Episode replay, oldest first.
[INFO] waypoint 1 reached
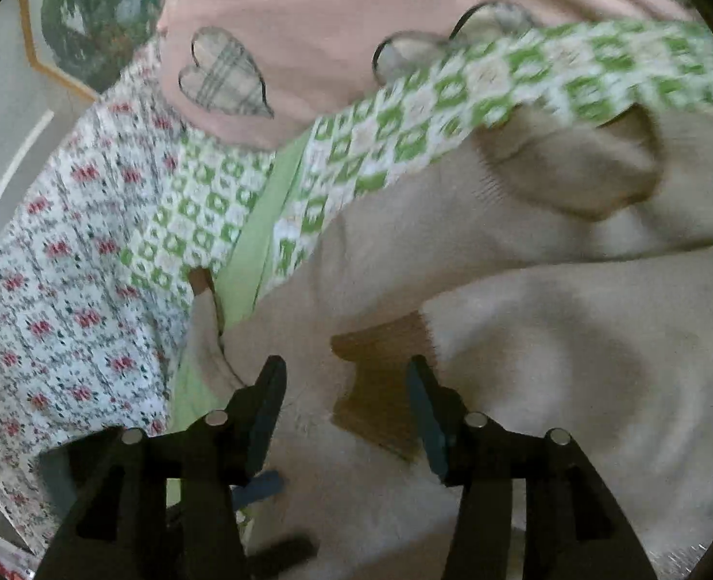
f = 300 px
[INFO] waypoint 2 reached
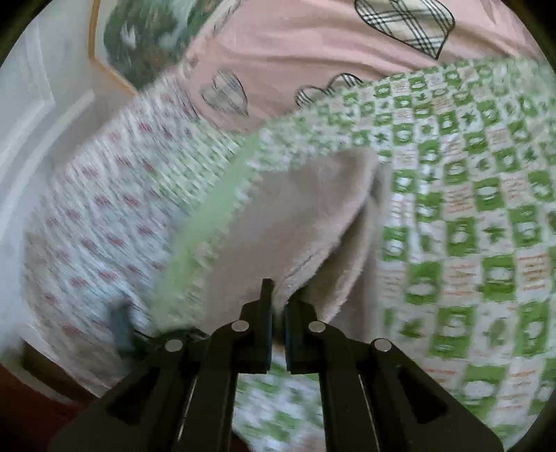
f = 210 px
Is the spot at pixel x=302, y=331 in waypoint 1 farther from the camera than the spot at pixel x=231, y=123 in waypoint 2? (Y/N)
N

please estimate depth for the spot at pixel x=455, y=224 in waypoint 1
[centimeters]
17.0

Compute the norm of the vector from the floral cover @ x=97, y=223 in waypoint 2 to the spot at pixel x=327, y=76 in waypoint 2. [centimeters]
76.6

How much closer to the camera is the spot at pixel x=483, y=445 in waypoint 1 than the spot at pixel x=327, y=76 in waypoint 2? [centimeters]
34.5

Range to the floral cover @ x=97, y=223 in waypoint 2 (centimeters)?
49.4

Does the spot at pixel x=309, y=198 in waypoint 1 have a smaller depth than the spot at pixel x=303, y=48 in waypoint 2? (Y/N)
Y

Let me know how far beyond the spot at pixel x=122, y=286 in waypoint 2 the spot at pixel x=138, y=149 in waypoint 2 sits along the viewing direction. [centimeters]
10.0

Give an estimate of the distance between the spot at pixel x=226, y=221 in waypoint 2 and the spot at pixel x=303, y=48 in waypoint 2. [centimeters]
46.3

